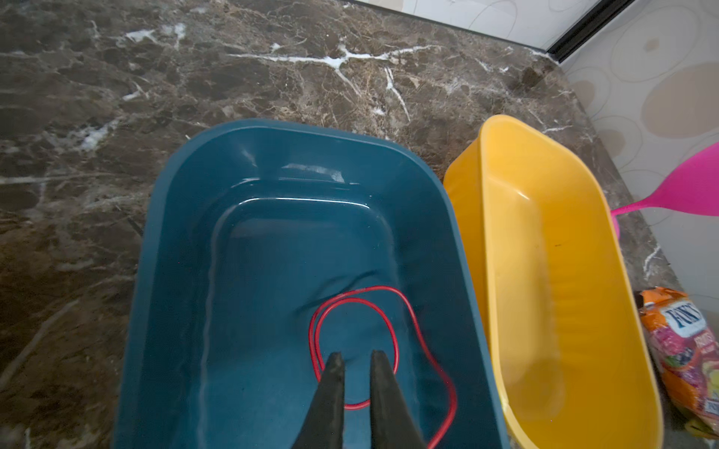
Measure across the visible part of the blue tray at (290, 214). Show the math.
Real size ≈ 16.1 cm
Edge pixels: (136, 284), (470, 284)
Apparent size = 470 − 136 = 334 px
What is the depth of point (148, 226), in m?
0.101
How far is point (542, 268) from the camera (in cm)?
27.2
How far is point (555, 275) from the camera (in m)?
0.264
